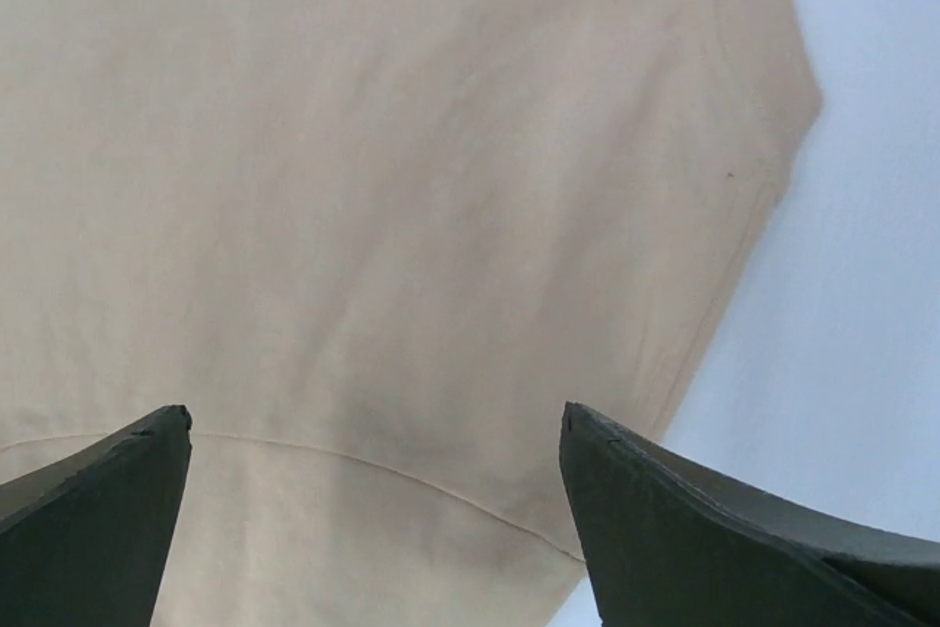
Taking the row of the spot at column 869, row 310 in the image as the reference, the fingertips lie below it.
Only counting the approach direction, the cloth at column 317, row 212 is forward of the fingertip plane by 10 centimetres.
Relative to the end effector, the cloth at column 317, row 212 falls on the left.
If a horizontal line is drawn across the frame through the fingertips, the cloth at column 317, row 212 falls above it.
